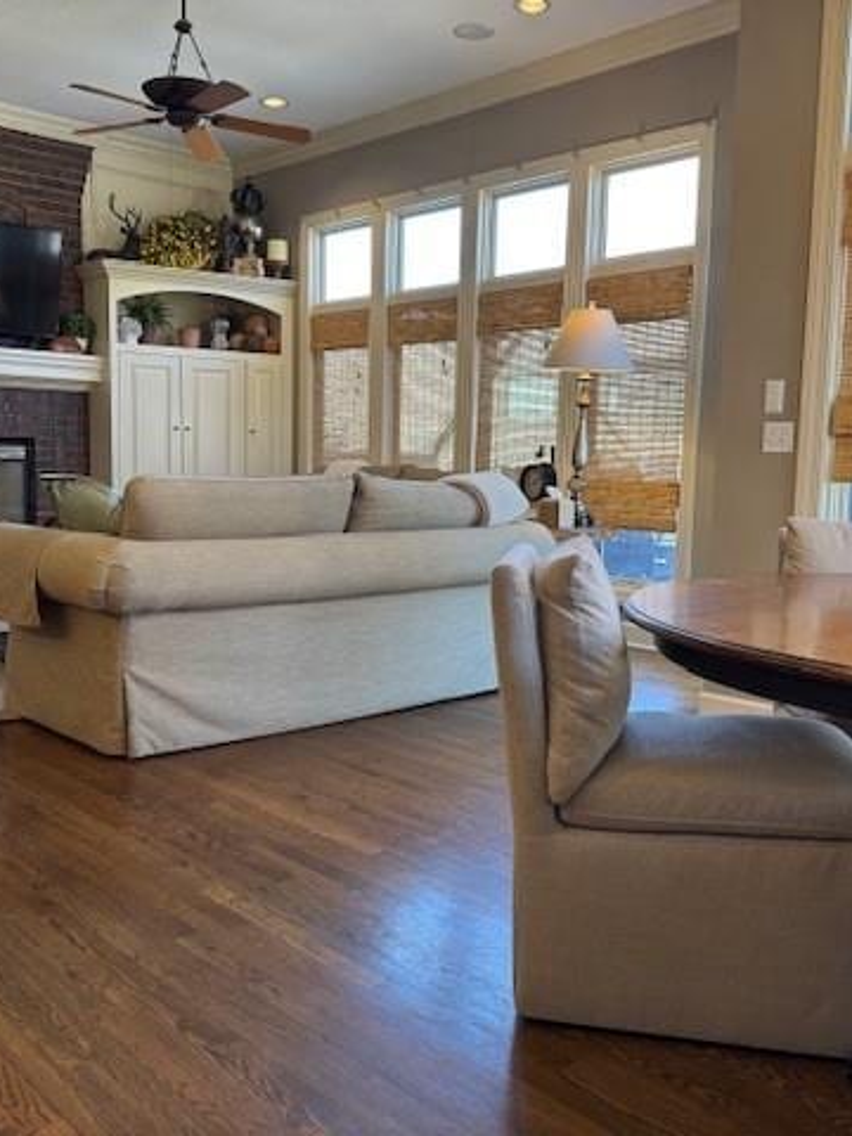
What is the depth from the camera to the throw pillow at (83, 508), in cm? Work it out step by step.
Edge pixels: (49, 503), (119, 503)
Real size across the view ≈ 24.6 cm
Size in the image = 119 - 49 = 70 px
Focal length ≈ 1030 px
Depth = focal length × real size / size in the image = 1030 × 24.6 / 70 = 362.0 cm
